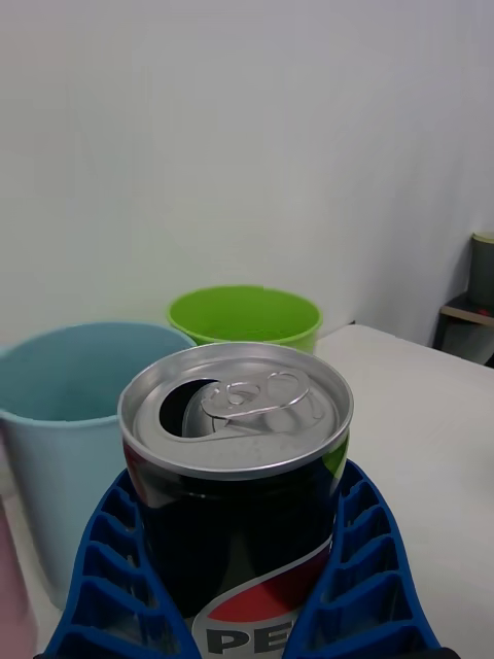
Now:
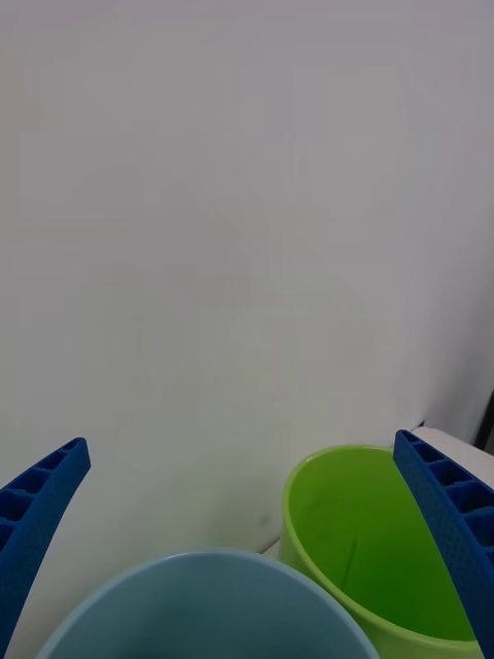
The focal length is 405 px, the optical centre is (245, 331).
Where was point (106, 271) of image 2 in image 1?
[31, 151]
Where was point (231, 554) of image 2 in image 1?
[124, 321]
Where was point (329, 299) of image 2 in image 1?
[220, 191]
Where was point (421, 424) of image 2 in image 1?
[350, 323]
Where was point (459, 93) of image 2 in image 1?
[316, 24]
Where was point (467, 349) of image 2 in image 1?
[390, 258]
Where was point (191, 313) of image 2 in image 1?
[99, 188]
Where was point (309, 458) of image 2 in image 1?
[195, 290]
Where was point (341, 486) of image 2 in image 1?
[228, 317]
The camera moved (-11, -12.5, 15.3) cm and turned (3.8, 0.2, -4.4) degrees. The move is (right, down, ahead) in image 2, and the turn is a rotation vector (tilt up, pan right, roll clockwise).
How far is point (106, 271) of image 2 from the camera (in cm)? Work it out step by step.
Same point in image 1: (31, 151)
Lens distortion: small
With the camera's turn undone = (31, 151) rotated by (-3.8, -0.2, 4.4) degrees = (48, 167)
Shift in y = 167 - 271 = -104 px
Pixels from centre = 167 - 331 = -164 px
Depth = (focal length · move down - pixels from centre · move ahead) / shift = (405 · (-12.5) - (-164) · 15.3) / (-104) = (-5062.5 - (-2509.2)) / (-104) = -2553.3 / (-104) = 24.6 cm
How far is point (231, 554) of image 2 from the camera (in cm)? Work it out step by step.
Same point in image 1: (124, 321)
Lens distortion: small
With the camera's turn undone = (124, 321) rotated by (-3.8, -0.2, 4.4) degrees = (123, 339)
Shift in y = 339 - 554 = -215 px
Pixels from centre = 339 - 331 = 8 px
Depth = (focal length · move down - pixels from centre · move ahead) / shift = (405 · (-12.5) - 8 · 15.3) / (-215) = (-5062.5 - 122.4) / (-215) = -5184.9 / (-215) = 24.1 cm
